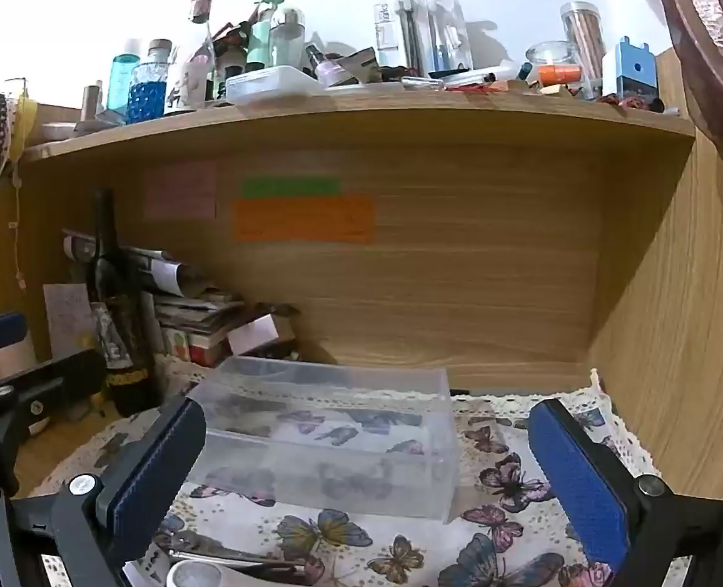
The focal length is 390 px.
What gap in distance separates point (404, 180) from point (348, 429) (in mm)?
318

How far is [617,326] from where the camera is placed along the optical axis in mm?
395

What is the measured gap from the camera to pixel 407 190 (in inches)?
19.36

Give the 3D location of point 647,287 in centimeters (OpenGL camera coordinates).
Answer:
(30.1, 0.7, -32.6)

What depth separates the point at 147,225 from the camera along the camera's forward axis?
1.859ft

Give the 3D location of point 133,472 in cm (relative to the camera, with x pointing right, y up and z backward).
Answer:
(-5.1, -3.9, -6.8)

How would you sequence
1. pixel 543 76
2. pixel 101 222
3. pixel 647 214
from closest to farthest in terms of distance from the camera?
pixel 543 76, pixel 647 214, pixel 101 222

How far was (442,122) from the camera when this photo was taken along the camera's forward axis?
0.316 meters

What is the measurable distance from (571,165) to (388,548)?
0.489 m

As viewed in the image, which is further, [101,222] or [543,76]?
[101,222]

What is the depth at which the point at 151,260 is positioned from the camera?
0.439 metres

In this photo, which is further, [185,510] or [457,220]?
[457,220]

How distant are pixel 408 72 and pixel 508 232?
0.880ft

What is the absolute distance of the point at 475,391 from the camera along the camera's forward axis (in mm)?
491

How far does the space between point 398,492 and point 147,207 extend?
1.840 feet

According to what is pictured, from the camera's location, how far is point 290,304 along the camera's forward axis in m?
0.554

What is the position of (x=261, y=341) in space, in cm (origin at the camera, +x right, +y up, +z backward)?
(-13.1, -6.3, -49.3)

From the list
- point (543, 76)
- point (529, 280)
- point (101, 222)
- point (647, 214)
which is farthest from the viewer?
point (529, 280)

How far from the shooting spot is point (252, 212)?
1.751 feet

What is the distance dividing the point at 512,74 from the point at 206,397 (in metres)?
0.428

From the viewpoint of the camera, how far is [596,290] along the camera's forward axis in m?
0.465

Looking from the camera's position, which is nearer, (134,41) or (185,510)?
(185,510)

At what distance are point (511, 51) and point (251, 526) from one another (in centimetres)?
63.5
